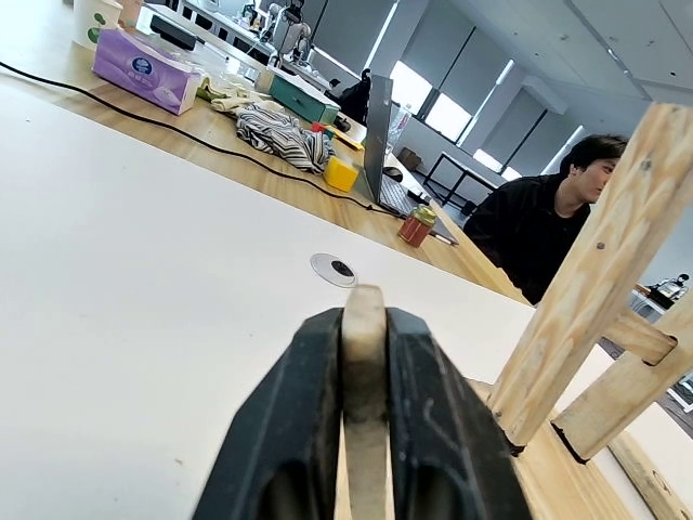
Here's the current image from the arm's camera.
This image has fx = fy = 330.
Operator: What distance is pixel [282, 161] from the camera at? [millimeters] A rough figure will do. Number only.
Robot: 640
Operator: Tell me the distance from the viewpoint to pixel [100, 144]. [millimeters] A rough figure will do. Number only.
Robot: 329
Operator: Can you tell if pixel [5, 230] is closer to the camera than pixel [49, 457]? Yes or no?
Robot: no
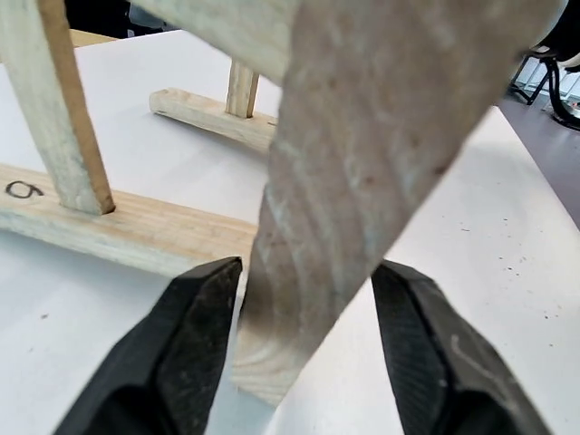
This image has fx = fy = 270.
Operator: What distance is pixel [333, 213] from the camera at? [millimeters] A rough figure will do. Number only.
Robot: 66
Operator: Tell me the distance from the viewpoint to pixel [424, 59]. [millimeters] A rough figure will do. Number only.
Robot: 52
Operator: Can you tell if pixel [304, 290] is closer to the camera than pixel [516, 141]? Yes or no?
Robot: yes
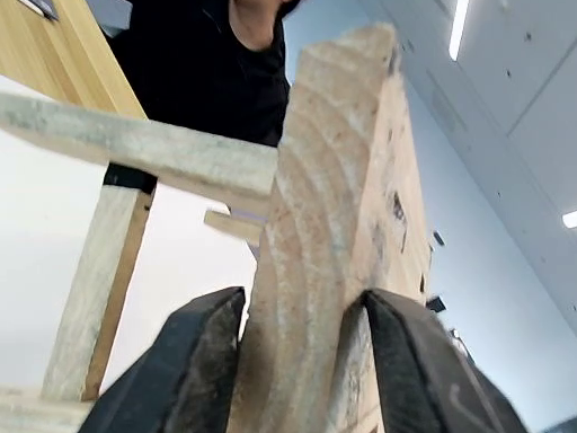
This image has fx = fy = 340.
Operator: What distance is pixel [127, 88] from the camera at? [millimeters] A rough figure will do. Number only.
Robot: 768
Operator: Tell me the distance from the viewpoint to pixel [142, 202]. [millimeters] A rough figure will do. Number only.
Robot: 137
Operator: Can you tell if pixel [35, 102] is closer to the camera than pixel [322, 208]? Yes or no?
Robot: no
